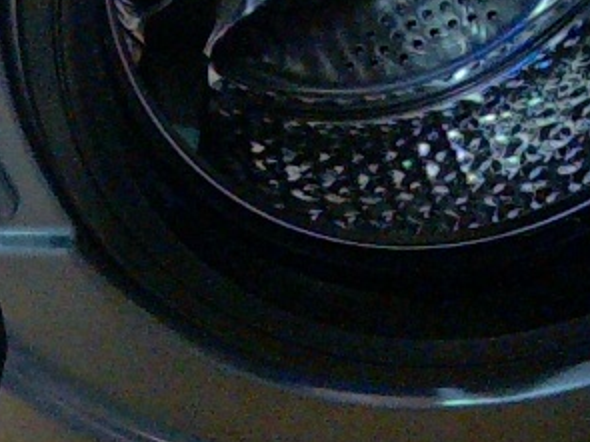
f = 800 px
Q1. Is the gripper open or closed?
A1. The state of the gripper cannot be determined, as no gripper is clearly visible in the photo.

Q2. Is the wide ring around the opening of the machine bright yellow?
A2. No, the wide ring around the opening is black or very dark.

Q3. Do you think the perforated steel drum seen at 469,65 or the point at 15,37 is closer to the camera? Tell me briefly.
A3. Going with the point at 15,37.

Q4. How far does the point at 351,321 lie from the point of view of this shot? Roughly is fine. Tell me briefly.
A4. About 413mm from the camera.

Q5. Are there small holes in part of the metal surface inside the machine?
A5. Yes, small holes are visible in the metal surface inside the machine.

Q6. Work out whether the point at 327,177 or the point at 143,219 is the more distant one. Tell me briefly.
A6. The more distant is the point at 327,177.

